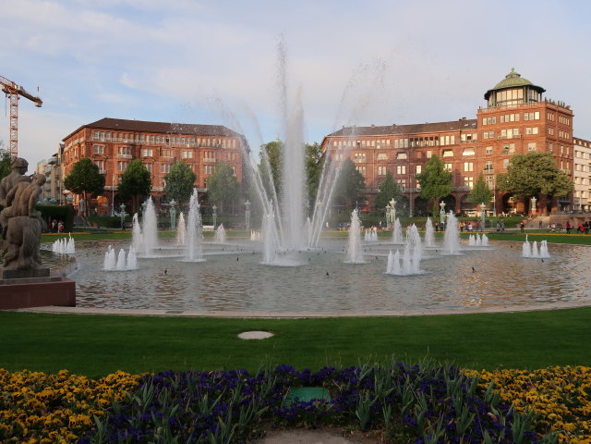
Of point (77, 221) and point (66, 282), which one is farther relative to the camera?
point (77, 221)

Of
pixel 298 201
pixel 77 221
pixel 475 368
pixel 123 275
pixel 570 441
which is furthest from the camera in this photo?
pixel 77 221

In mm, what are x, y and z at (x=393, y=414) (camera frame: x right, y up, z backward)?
(1145, -2241, -5562)

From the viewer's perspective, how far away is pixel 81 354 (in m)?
7.88

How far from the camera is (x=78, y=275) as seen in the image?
827 inches

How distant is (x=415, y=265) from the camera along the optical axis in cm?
2219

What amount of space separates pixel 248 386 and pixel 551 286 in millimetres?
15223

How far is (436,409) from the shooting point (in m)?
5.42

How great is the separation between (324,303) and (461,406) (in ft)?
29.0

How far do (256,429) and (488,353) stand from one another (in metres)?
4.54

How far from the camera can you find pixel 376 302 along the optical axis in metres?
14.5

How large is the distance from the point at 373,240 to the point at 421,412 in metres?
50.3

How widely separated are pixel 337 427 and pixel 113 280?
1575 centimetres

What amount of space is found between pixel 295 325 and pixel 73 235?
172 feet

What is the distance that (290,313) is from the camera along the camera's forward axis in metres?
11.8

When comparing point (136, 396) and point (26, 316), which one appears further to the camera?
point (26, 316)

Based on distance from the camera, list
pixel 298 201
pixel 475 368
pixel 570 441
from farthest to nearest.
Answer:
pixel 298 201 > pixel 475 368 > pixel 570 441

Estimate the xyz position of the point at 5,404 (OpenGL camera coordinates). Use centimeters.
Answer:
(-345, -217, -568)

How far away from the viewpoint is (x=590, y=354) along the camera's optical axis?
7.96m

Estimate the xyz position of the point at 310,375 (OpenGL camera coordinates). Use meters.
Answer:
(0.21, -2.07, -6.46)

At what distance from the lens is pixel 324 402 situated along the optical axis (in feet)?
18.6

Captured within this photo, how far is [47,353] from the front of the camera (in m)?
7.94

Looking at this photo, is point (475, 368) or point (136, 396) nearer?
point (136, 396)
